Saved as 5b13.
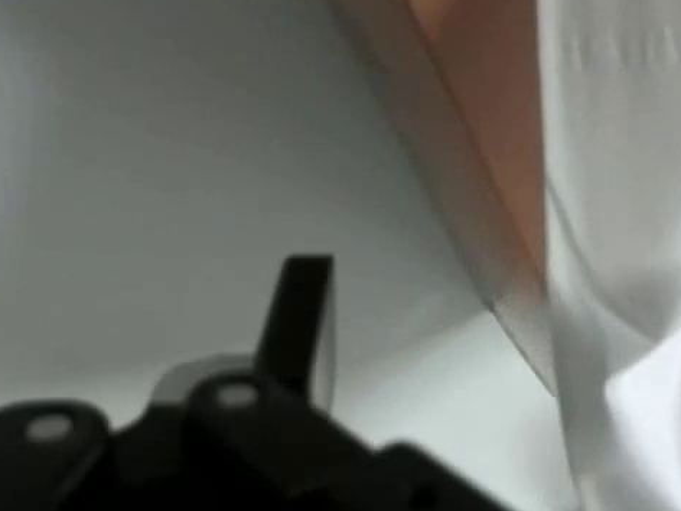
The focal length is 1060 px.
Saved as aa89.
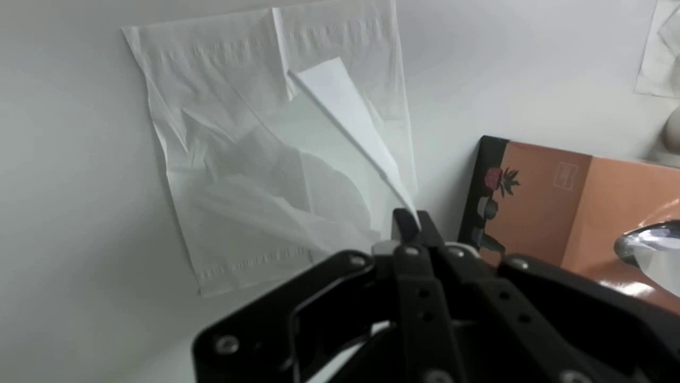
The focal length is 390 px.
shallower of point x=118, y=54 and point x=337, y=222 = point x=118, y=54
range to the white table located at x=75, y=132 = 27.7 cm
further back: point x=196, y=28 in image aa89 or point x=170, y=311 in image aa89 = point x=170, y=311 in image aa89
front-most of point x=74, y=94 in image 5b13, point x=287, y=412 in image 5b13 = point x=287, y=412 in image 5b13
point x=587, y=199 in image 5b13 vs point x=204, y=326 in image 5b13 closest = point x=587, y=199 in image 5b13
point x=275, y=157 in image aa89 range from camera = 31.6 cm
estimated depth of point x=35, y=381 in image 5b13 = 34.5 cm
